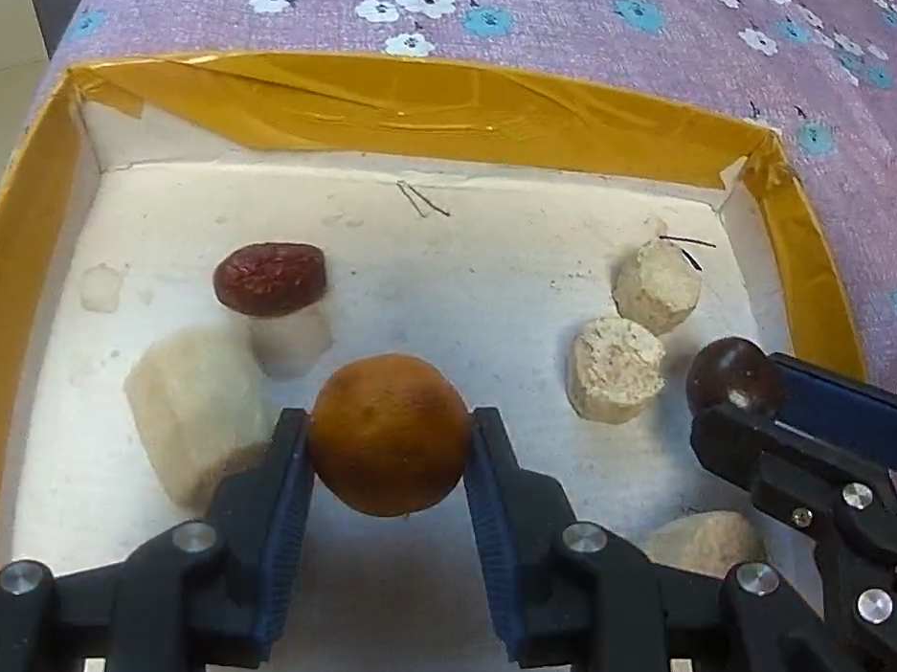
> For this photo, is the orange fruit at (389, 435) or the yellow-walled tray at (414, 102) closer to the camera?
the orange fruit
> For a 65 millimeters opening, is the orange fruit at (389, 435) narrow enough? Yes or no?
yes
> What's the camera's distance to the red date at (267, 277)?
147 millimeters
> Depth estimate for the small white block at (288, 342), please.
154 millimeters
